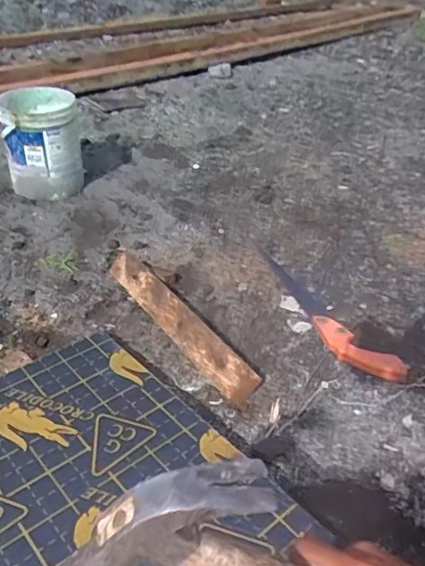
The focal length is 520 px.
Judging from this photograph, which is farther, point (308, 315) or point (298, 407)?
point (308, 315)

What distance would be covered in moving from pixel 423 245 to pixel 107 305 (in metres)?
0.724

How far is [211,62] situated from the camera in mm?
2280

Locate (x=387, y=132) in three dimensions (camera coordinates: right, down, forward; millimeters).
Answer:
(630, -543, 1913)

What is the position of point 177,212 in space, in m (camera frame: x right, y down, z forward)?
(-0.082, -0.167, 1.226)

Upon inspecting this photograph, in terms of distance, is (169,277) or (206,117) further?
(206,117)

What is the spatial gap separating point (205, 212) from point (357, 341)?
0.525 meters

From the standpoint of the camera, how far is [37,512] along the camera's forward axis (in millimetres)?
542

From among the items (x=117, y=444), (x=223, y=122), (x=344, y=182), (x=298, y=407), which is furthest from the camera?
(x=223, y=122)

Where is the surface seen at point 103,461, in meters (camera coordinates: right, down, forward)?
(-0.129, 0.211, 0.604)

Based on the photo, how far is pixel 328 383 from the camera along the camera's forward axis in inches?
30.73

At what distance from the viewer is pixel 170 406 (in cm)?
67.5

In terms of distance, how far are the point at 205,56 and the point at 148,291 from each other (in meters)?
1.723

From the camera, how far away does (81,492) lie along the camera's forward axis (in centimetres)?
56.4

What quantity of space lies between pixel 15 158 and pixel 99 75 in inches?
33.52

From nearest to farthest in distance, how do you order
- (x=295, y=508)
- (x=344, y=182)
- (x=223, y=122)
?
(x=295, y=508)
(x=344, y=182)
(x=223, y=122)

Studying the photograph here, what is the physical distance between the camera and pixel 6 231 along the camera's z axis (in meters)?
1.105

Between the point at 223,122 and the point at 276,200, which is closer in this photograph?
the point at 276,200

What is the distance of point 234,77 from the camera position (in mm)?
2202

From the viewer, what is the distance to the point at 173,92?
1.963 metres

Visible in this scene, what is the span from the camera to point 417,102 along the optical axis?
87.34 inches

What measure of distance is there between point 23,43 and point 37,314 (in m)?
1.924

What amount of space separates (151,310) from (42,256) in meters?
0.317
